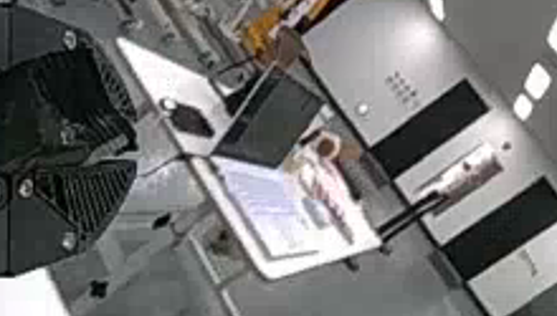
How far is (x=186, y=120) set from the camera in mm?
1135

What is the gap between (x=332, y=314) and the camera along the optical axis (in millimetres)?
3469

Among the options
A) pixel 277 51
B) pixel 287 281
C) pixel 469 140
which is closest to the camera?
pixel 287 281

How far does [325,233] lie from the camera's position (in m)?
1.480

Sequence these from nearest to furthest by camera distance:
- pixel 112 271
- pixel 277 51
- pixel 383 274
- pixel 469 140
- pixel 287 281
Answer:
1. pixel 112 271
2. pixel 287 281
3. pixel 277 51
4. pixel 383 274
5. pixel 469 140

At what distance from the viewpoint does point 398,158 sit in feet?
29.966

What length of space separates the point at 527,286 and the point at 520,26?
16.477 ft

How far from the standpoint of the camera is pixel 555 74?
19.344 feet

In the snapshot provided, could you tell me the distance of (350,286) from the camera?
13.717 feet

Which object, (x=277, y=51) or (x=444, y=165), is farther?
(x=444, y=165)

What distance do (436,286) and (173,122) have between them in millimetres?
7049

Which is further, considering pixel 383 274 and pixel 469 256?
pixel 469 256

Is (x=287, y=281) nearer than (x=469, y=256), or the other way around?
(x=287, y=281)

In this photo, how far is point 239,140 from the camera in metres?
1.170

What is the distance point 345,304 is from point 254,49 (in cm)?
356.7

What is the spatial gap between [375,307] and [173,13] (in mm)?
2904

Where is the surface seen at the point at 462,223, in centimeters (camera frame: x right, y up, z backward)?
(309.5, -110.4, -913.7)

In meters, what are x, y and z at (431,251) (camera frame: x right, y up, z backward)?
(2.468, -1.500, -8.767)

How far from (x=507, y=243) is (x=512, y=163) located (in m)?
1.359

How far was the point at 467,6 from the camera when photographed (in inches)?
280.65

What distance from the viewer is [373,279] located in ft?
16.062

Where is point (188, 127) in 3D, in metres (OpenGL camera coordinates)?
(-0.180, 0.063, -1.125)

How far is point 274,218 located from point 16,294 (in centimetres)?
78.6
